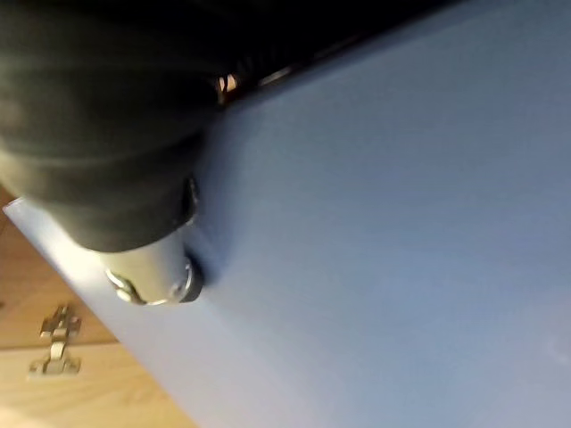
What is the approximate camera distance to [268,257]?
0.278 ft

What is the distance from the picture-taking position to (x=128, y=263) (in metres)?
0.076

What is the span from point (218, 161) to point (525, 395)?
102 millimetres

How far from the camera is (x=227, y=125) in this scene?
67mm

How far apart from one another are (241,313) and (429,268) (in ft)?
0.232

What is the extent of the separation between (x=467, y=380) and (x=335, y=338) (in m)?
0.038

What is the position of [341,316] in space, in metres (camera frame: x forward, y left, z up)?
(0.084, -0.020, -0.029)

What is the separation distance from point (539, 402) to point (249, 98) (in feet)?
0.346

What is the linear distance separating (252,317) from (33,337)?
45.9cm

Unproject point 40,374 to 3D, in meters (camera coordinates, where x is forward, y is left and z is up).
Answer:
(0.367, 0.323, -0.207)

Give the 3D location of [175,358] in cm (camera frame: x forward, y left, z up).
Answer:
(15.9, 5.9, -7.9)

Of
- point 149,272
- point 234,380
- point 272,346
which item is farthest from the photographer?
point 234,380

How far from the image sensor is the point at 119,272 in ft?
0.252

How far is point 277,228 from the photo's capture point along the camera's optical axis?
77mm

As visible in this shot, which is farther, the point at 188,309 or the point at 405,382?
the point at 188,309

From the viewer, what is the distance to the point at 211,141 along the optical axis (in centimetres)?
7.2

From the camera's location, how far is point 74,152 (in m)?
0.050

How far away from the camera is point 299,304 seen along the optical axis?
0.090 meters

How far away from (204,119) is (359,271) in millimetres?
54

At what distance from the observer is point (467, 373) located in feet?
0.242

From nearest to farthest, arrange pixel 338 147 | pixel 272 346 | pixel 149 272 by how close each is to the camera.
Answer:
pixel 338 147 → pixel 149 272 → pixel 272 346

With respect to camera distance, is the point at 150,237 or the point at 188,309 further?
the point at 188,309

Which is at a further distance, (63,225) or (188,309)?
(188,309)
